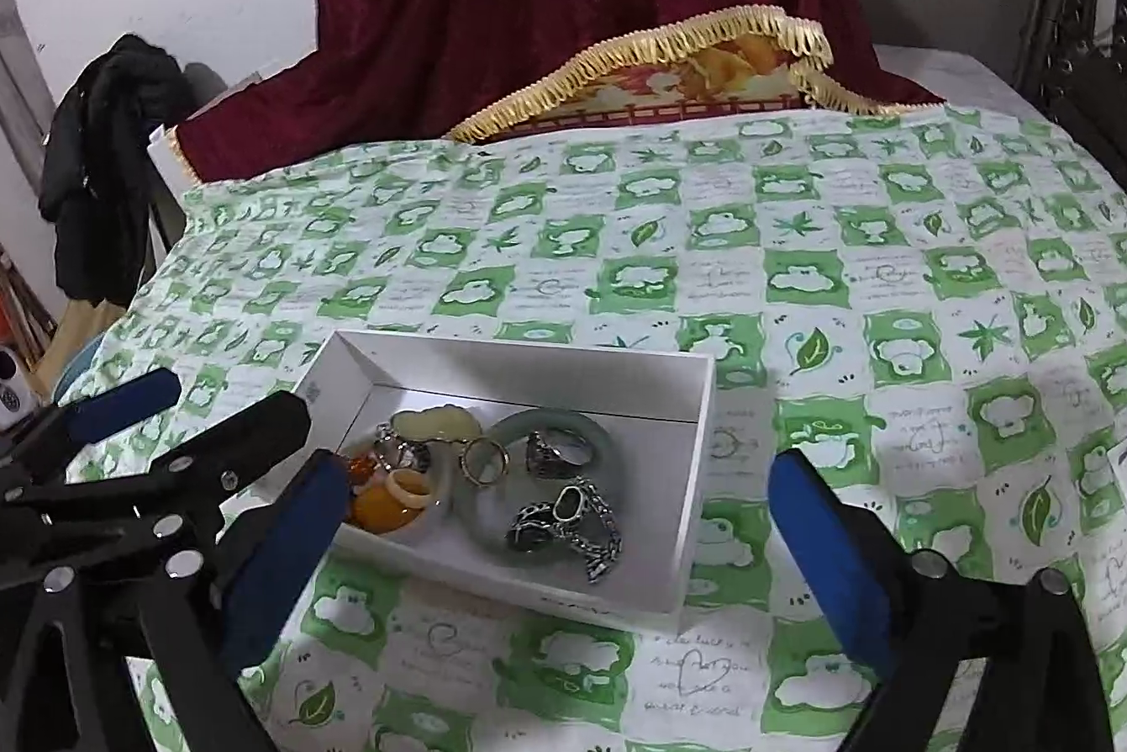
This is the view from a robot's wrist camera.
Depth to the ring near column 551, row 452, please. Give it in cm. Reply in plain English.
Somewhere near 19.9 cm.
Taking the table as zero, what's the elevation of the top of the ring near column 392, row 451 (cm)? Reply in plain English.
It reaches 2.1 cm.
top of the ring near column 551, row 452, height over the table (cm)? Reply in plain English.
It reaches 1.7 cm.
